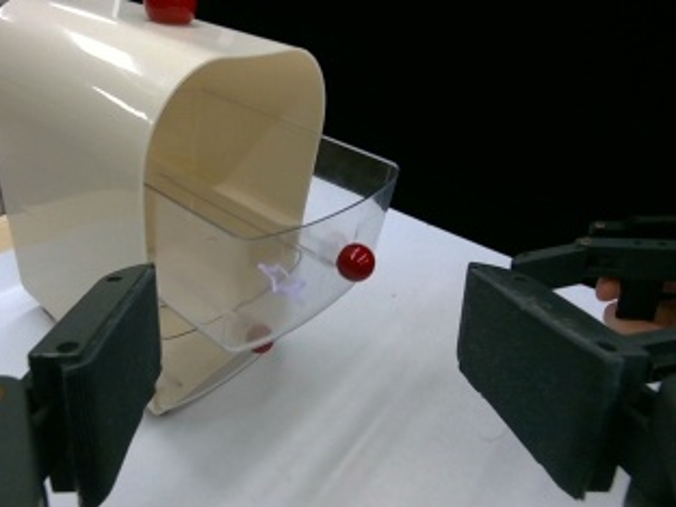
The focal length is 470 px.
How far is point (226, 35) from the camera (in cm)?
22.7
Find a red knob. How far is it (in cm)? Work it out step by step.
Location: (356, 261)
Endpoints: (336, 262), (373, 262)
Span in pixels = 373 - 336 = 37 px
Real span ≈ 1.6 cm
Depth = focal length * real span / span in pixels = 470 * 1.6 / 37 = 20.3 cm
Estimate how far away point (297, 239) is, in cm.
18.1
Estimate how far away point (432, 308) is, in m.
0.424
